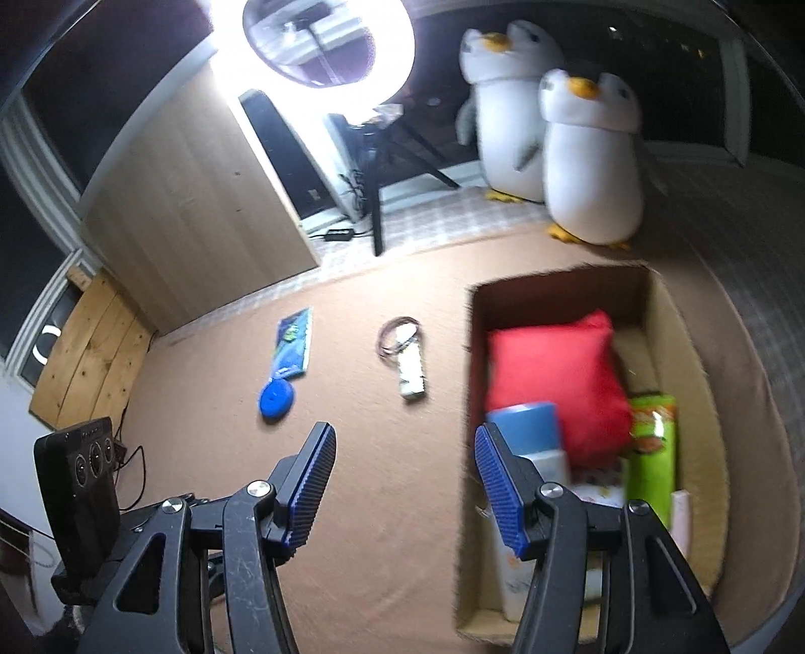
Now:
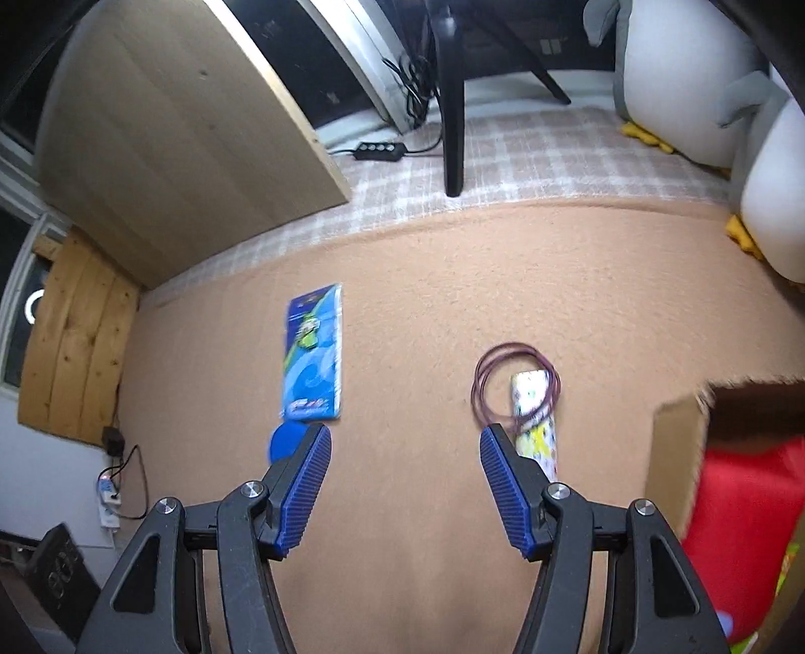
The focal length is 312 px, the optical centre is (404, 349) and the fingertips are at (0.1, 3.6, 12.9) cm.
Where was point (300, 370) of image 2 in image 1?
[284, 353]
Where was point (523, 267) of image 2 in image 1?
[410, 283]
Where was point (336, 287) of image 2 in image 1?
[309, 309]
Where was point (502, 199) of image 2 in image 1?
[404, 252]
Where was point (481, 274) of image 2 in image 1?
[388, 290]
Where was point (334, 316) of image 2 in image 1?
[307, 323]
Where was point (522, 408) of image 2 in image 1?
[400, 342]
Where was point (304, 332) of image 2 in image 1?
[288, 333]
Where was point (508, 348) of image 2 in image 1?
[398, 319]
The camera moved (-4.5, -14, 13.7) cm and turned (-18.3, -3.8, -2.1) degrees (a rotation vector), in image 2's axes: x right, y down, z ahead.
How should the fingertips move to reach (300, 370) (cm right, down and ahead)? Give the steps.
In image 1: (284, 353)
Lens distortion: small
Corrected for the turn = (284, 353) rotated by (18.3, 3.8, 2.1) degrees = (304, 247)
Parallax in y = 247 − 370 = -123 px
Pixels from centre = 247 − 349 = -102 px
Depth = (focal length × move down − pixels from centre × move ahead) / parallax = (312 × (-14) − (-102) × 13.7) / (-123) = (-4368 − (-1397.4)) / (-123) = -2970.6 / (-123) = 24.2 cm
Right of the camera ≈ -8.4 cm
Down from the camera ≈ 1.7 cm
From the fingertips = (right, down, depth) − fingertips = (-8.4, 1.7, 24.2) − (0.1, 3.6, 12.9) = (-8.5, -1.9, 11.3) cm
Would the fingertips close on that exact spot? no
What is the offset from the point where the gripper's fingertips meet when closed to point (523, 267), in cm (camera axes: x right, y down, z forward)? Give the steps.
In image 1: (410, 283)
Lens distortion: small
Corrected for the turn = (410, 283) rotated by (18.3, 3.8, 2.1) degrees = (438, 167)
Parallax in y = 167 − 267 = -100 px
Pixels from centre = 167 − 349 = -182 px
Depth = (focal length × move down − pixels from centre × move ahead) / parallax = (312 × (-14) − (-182) × 13.7) / (-100) = (-4368 − (-2493.4)) / (-100) = -1874.6 / (-100) = 18.7 cm
Right of the camera ≈ 7.8 cm
Down from the camera ≈ -5.3 cm
From the fingertips = (right, down, depth) − fingertips = (7.8, -5.3, 18.7) − (0.1, 3.6, 12.9) = (7.7, -8.9, 5.8) cm
Would the fingertips close on that exact spot? no
